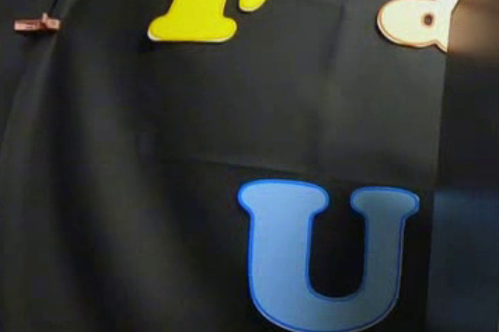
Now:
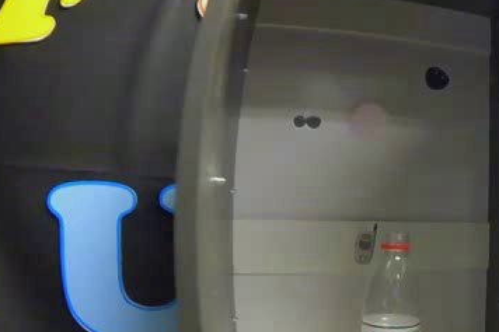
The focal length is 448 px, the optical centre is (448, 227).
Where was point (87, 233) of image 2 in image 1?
[278, 228]
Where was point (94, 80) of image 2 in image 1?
[282, 86]
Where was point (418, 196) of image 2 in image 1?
out of view
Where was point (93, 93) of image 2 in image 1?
[281, 98]
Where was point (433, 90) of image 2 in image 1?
out of view
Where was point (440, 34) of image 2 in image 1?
out of view
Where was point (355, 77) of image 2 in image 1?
out of view
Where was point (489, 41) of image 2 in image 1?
out of view
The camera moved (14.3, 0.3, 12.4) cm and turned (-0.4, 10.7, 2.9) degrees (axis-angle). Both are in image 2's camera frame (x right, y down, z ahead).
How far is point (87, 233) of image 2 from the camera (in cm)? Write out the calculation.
Match in image 1: (278, 228)
Lens distortion: too large to triangulate
Depth ≈ 53.8 cm
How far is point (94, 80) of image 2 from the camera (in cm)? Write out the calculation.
Match in image 1: (282, 86)
Lens distortion: too large to triangulate
Depth ≈ 53.1 cm
